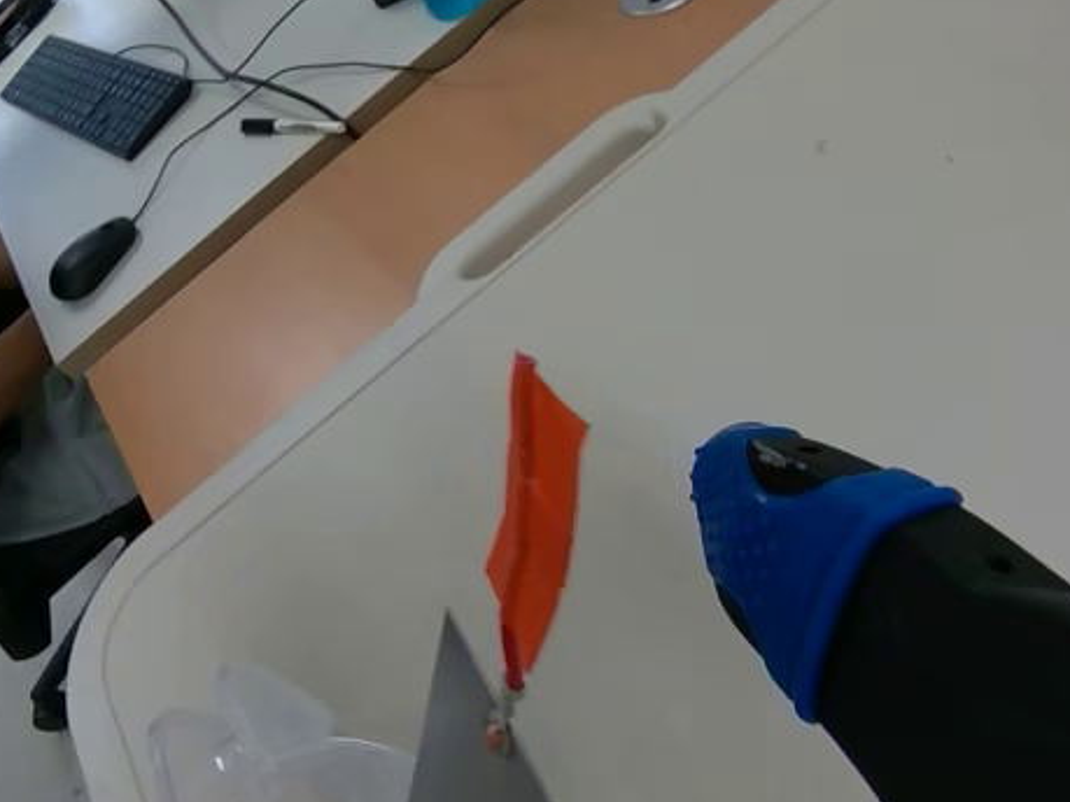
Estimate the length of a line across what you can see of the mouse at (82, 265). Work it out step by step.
Actual size ≈ 10.2 cm
Edges: (54, 294), (128, 220)
Size in the image = √((128 - 54)² + (294 - 220)²) = 105 px
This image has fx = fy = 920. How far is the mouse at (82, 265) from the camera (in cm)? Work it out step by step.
Distance = focal length · actual size / size in the image = 920 · 10.2 / 105 = 89.4 cm
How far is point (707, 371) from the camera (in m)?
0.293
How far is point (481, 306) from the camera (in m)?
0.347
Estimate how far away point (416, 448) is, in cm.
32.6
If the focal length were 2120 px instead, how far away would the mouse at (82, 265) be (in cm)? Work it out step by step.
Distance = focal length · actual size / size in the image = 2120 · 10.2 / 105 = 205.9 cm
